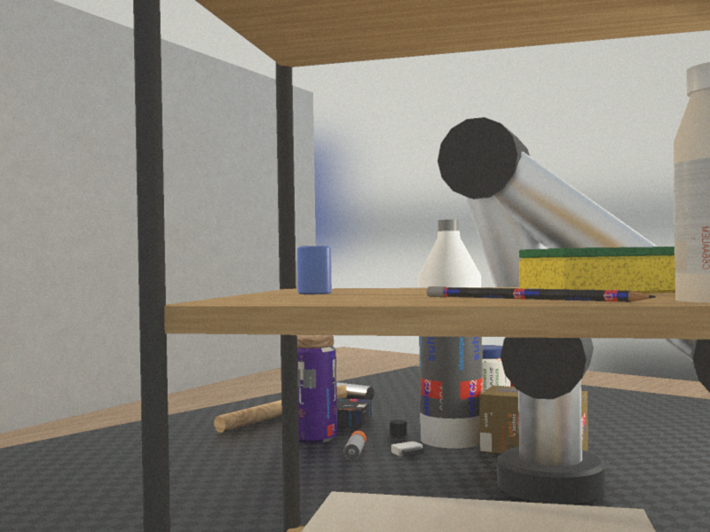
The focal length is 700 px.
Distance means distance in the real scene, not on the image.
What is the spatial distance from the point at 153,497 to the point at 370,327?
16.2 centimetres

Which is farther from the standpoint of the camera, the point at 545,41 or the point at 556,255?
the point at 545,41

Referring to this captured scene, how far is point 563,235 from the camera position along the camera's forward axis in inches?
27.95

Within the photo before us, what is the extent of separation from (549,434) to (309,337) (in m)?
0.376

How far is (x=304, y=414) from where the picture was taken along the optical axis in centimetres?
98.2

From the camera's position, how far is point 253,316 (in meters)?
0.395

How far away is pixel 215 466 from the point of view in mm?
881

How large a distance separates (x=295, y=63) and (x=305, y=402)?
51.7 cm

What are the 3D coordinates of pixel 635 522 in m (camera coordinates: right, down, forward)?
(0.207, 0.190, 0.518)

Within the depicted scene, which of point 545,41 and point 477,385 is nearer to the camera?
point 545,41

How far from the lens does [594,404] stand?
121.0 centimetres

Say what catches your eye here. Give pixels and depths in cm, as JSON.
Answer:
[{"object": "pencil", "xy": [539, 293], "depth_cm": 40.1}, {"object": "battery", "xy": [355, 445], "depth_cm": 89.9}, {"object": "cylinder", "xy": [314, 269], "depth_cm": 51.5}, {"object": "bottle", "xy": [450, 356], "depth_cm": 94.7}]

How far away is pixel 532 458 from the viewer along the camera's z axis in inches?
29.58

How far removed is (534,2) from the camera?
1.579ft

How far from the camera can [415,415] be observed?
3.777ft

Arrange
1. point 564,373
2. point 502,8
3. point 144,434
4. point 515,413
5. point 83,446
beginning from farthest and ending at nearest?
point 83,446
point 515,413
point 564,373
point 502,8
point 144,434

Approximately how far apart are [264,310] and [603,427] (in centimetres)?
80.8

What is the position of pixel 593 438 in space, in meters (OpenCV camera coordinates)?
(0.335, 0.243, 0.987)
